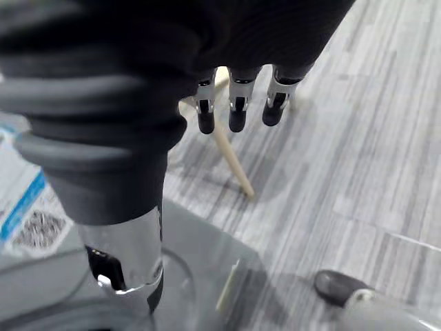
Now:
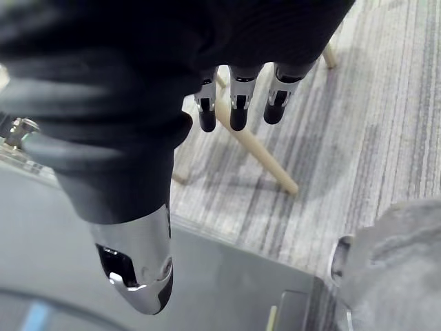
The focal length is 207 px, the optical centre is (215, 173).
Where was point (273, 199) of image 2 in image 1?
[236, 197]
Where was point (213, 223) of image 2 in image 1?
[186, 207]
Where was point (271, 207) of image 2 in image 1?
[233, 203]
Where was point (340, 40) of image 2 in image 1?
[302, 90]
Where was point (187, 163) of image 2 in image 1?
hidden
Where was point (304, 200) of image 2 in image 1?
[256, 202]
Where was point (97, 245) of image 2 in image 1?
on the gripper
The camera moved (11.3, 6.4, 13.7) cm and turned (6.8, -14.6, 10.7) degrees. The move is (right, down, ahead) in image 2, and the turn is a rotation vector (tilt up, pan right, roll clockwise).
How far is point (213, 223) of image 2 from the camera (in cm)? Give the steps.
Match in image 1: (186, 207)
Lens distortion: small
Corrected for the turn = (186, 207) rotated by (-6.8, 14.6, -10.7) degrees = (248, 233)
Shift in x = 248 − 213 = 35 px
Pixels from centre = 248 − 215 = 33 px
Depth = (focal length × move right − pixels from centre × move ahead) / shift = (207 × 11.3 − 33 × 13.7) / 35 = (2339.1 − 452.1) / 35 = 1887 / 35 = 53.9 cm
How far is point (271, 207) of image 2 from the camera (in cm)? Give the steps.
Match in image 1: (233, 203)
Lens distortion: small
Corrected for the turn = (233, 203) rotated by (-6.8, 14.6, -10.7) degrees = (298, 222)
Shift in x = 298 − 271 = 27 px
Pixels from centre = 298 − 215 = 83 px
Depth = (focal length × move right − pixels from centre × move ahead) / shift = (207 × 11.3 − 83 × 13.7) / 27 = (2339.1 − 1137.1) / 27 = 1202 / 27 = 44.5 cm
